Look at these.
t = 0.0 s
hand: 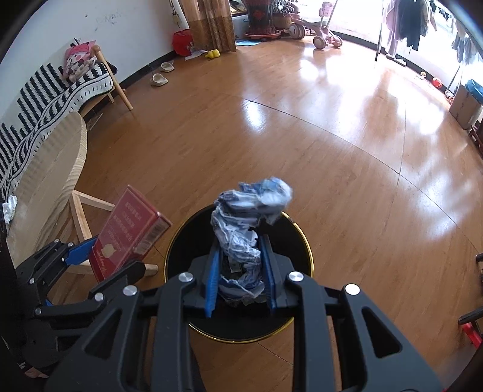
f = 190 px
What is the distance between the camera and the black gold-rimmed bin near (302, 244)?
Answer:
27.5 centimetres
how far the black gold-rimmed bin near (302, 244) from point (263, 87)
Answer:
97.5 centimetres
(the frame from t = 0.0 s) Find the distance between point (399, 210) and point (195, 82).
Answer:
139.2 centimetres
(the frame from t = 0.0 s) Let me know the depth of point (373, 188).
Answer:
55.1 centimetres
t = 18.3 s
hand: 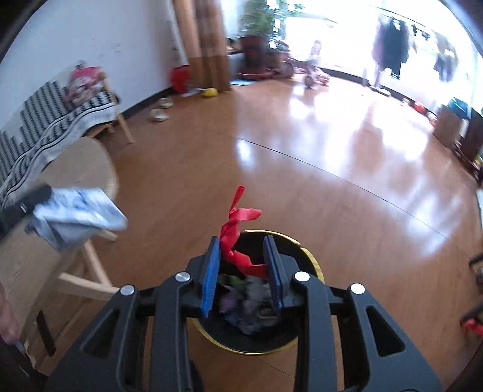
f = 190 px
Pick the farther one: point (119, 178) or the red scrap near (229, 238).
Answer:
point (119, 178)
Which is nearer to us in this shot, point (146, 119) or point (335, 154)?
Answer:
point (335, 154)
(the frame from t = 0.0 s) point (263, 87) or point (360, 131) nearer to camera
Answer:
point (360, 131)
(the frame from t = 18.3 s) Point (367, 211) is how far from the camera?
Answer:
64.1 centimetres
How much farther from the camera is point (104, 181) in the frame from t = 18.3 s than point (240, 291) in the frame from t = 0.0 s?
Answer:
12.8 centimetres
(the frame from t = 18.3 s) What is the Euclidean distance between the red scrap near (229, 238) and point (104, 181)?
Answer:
23.9 centimetres
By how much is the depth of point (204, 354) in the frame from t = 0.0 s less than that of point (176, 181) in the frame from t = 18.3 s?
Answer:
47.4 centimetres
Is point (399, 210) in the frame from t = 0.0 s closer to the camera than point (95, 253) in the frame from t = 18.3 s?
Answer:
yes
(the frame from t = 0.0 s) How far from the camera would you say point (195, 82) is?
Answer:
110.8 centimetres
